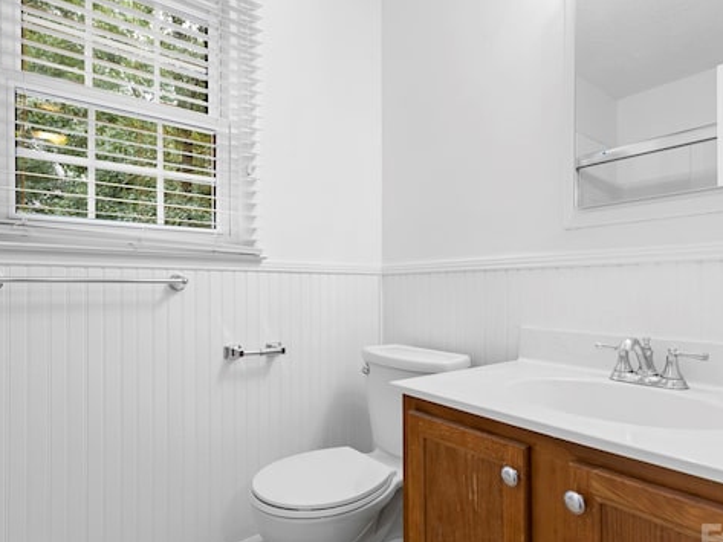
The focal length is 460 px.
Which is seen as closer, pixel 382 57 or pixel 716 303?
pixel 716 303

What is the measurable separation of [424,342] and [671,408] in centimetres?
97

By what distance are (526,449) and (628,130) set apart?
0.97 metres

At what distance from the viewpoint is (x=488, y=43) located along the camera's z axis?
1.69 metres

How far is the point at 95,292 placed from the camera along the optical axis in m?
1.43

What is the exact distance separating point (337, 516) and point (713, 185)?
1282mm

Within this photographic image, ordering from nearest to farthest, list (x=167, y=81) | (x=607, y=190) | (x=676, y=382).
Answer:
(x=676, y=382) < (x=607, y=190) < (x=167, y=81)

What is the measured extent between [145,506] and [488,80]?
1886 millimetres

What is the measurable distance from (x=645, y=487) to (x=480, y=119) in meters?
1.35

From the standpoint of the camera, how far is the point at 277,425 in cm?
179

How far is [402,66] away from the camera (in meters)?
2.08

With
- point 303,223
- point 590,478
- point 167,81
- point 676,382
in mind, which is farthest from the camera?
point 303,223

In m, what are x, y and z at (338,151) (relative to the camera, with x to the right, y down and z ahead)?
(-0.10, -0.52, 2.04)

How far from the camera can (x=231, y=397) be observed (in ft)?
5.52

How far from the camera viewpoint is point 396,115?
211cm

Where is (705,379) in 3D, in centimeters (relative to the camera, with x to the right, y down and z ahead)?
(84, 27, 109)

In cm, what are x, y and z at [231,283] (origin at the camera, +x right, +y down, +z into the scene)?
(-48, 5, 169)

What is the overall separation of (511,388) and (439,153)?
3.48ft

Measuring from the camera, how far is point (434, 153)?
6.22 feet

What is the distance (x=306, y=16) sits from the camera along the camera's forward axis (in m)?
1.96

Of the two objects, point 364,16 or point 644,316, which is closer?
point 644,316

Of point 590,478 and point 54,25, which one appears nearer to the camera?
point 590,478

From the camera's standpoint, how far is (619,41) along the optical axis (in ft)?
4.41
